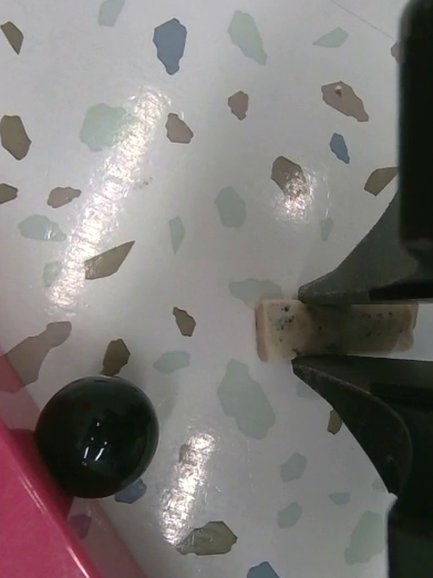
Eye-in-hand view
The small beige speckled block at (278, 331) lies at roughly 5.5 in from the camera.
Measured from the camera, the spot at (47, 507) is 3.3 in away.
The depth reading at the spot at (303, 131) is 6.2 in.
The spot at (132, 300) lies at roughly 5.5 in from the camera.
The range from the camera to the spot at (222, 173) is 5.9 in.
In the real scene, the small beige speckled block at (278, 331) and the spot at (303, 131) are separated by 2.9 in, point to point.
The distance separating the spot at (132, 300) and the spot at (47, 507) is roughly 2.7 in.
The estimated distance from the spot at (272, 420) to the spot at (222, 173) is 3.4 in.
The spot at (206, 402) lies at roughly 5.6 in from the camera.
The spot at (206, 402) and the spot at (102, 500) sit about 1.7 in from each other.
